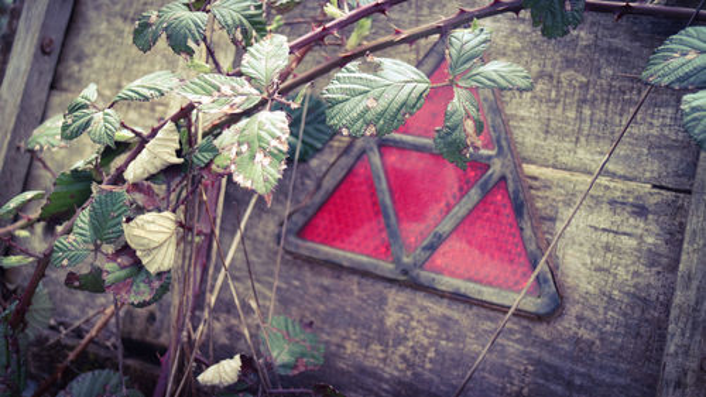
### distance the thin twig located at x=287, y=211 and the green leaf located at x=374, y=96
A: 69 mm
B: 108 mm
B

### Need depth of the thin twig located at x=287, y=211 from the camera.
A: 328 mm
B: 217 mm
A

### The green leaf located at x=374, y=96 vs the point at x=71, y=62, which is nearer the lens?
A: the point at x=71, y=62
B: the green leaf located at x=374, y=96
B

